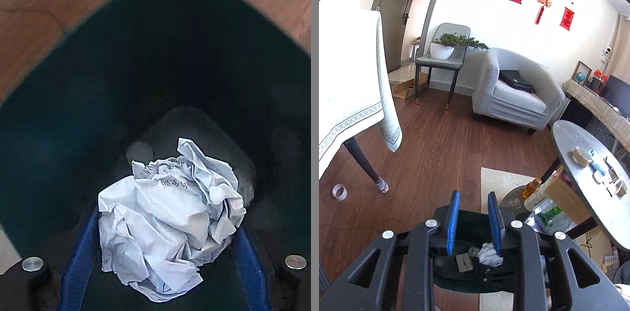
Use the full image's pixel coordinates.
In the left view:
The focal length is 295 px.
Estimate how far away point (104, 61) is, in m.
0.23
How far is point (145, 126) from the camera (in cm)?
43.6
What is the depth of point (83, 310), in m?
0.16
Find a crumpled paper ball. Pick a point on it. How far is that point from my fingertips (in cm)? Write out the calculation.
Where the fingertips would meet: at (166, 211), depth ~ 12.9 cm
Crumpled paper ball: at (171, 224), depth ~ 9.3 cm
Ahead = object depth - fingertip depth = 9.3 - 12.9 = -3.6 cm
Right of the fingertips ~ 0.2 cm
Down from the fingertips ~ -0.6 cm
Total distance = sqrt(ahead**2 + right**2 + down**2) = sqrt((-3.6)**2 + 0.2**2 + (-0.6)**2) = 3.7 cm
